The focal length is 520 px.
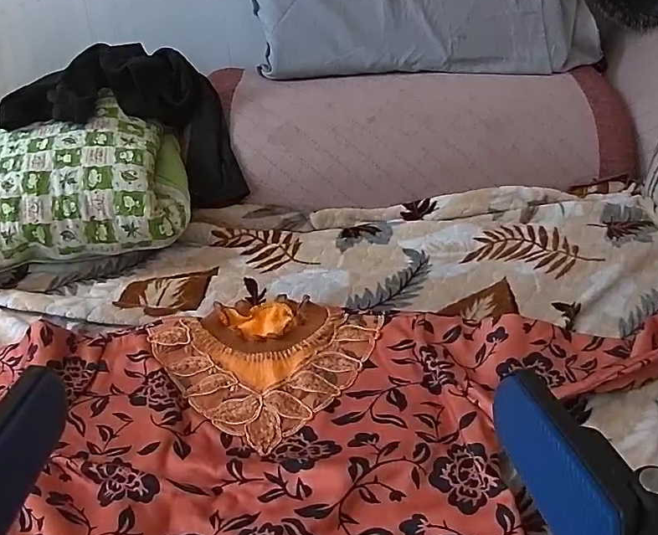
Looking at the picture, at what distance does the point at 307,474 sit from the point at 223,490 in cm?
7.7

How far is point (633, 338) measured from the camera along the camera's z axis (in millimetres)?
547

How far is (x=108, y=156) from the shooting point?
2.274 feet

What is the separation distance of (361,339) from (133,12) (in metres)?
0.814

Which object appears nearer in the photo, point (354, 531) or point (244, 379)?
point (354, 531)

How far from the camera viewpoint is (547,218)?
29.98 inches

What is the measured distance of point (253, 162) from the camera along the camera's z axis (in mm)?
799

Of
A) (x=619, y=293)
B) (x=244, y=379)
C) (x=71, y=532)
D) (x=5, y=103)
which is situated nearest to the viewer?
(x=71, y=532)

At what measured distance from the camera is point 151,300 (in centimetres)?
66.8

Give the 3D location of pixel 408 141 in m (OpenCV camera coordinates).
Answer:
(0.128, -0.197, 0.796)

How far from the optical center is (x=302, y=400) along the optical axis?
517mm

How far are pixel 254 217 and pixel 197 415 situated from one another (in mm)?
382

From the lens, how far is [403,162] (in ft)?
2.622

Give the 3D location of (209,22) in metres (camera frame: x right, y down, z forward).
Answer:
(-0.234, -0.492, 0.934)

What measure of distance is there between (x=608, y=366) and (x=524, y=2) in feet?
2.129

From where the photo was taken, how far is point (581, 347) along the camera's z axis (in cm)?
54.4

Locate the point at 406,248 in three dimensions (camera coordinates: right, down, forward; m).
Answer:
(0.112, -0.027, 0.741)

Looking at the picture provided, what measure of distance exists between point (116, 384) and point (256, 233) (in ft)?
1.133

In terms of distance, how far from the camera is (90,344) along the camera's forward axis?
0.582 meters

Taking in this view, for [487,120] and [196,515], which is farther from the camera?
[487,120]

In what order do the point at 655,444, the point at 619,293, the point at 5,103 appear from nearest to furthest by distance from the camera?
1. the point at 655,444
2. the point at 619,293
3. the point at 5,103

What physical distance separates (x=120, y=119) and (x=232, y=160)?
0.649 ft

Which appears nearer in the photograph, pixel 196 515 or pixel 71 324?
pixel 196 515
